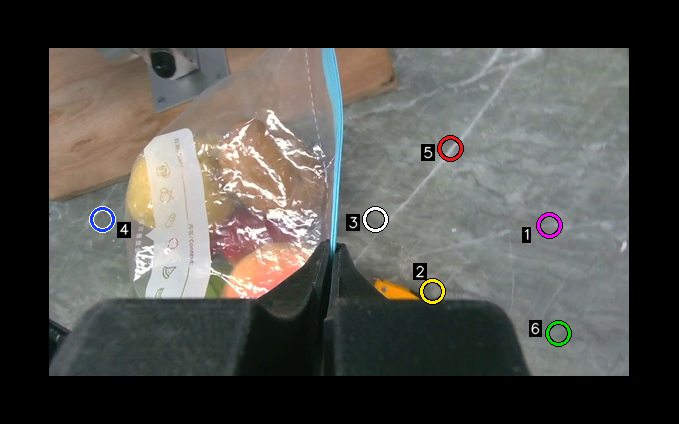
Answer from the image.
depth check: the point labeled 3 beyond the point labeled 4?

Nope

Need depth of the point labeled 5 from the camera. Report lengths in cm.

27.4 cm

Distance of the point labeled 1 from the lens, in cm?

24.8 cm

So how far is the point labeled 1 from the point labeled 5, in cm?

10.6 cm

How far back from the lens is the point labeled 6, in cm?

23.8 cm

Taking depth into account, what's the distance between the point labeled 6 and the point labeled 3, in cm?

17.6 cm

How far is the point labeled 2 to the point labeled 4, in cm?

39.1 cm

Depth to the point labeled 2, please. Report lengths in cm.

26.3 cm

